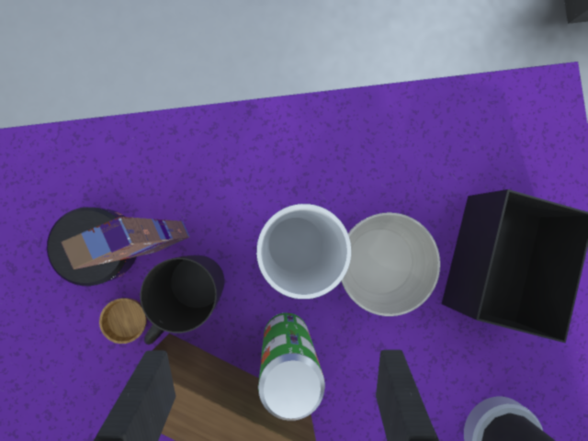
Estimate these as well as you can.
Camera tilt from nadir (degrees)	4 degrees
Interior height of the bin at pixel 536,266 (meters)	0.07 m
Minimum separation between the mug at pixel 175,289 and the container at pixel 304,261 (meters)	0.05 m
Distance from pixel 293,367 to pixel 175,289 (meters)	0.19 m
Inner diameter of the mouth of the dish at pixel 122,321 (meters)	0.05 m
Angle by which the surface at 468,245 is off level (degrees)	90 degrees
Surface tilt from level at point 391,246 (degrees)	0 degrees
